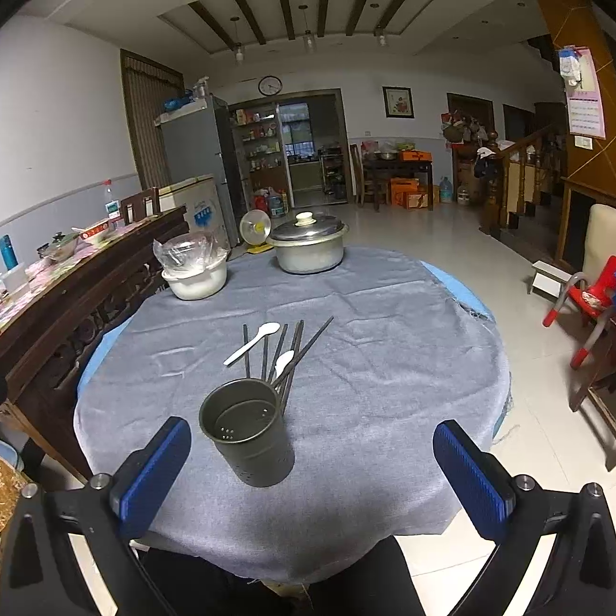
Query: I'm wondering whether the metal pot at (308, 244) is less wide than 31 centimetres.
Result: yep
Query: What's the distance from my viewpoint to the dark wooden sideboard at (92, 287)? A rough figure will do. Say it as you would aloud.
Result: fifty-six centimetres
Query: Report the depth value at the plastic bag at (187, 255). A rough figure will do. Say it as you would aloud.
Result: sixty-four centimetres
